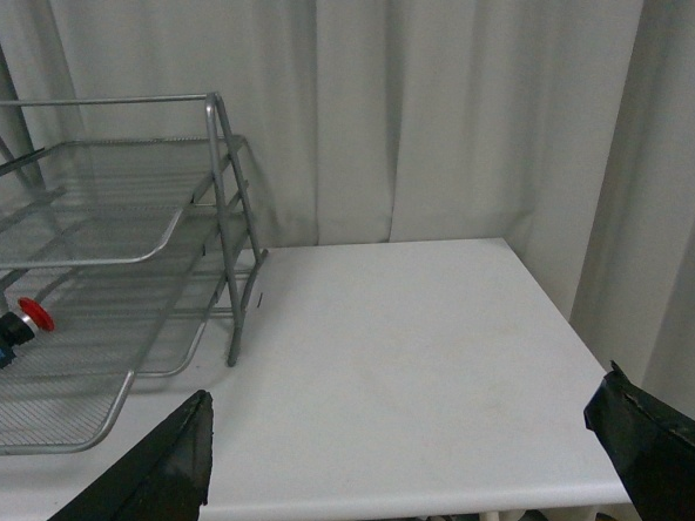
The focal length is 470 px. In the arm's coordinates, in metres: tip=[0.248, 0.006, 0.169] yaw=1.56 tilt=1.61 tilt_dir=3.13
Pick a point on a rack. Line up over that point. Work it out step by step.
Rack: pixel (224, 224)
Spot straight below the gripper: below the picture
Error right in the picture ≈ -0.142 m
Error up in the picture ≈ 0.398 m
Picture right, in the arm's axes = (cos(yaw), sin(yaw)) = (cos(1.56), sin(1.56)) = (0.011, 1.000)
Picture up, in the arm's axes = (-sin(yaw), cos(yaw)) = (-1.000, 0.011)
Move = error right × picture right + error up × picture up = -0.142 × (0.011, 1.000) + 0.398 × (-1.000, 0.011) = (-0.400, -0.138) m
Goal = tip + move = (0.248, 0.006) + (-0.400, -0.138) = (-0.152, -0.132) m
Distance to move = √((-0.400)² + (-0.138)²) = 0.423 m
Lined up before moving (within 0.02 m)? 0.423 ≥ 0.02, so no
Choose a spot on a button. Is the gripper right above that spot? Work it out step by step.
Button: pixel (7, 331)
Spot straight below the gripper: below the picture
Error right in the picture ≈ -0.298 m
Error up in the picture ≈ 0.250 m
Picture right, in the arm's axes = (cos(yaw), sin(yaw)) = (cos(1.56), sin(1.56)) = (0.011, 1.000)
Picture up, in the arm's axes = (-sin(yaw), cos(yaw)) = (-1.000, 0.011)
Move = error right × picture right + error up × picture up = -0.298 × (0.011, 1.000) + 0.250 × (-1.000, 0.011) = (-0.253, -0.295) m
Goal = tip + move = (0.248, 0.006) + (-0.253, -0.295) = (-0.005, -0.289) m
Distance to move = √((-0.253)² + (-0.295)²) = 0.389 m
Lined up (within 0.02 m)? 0.389 ≥ 0.02, so no
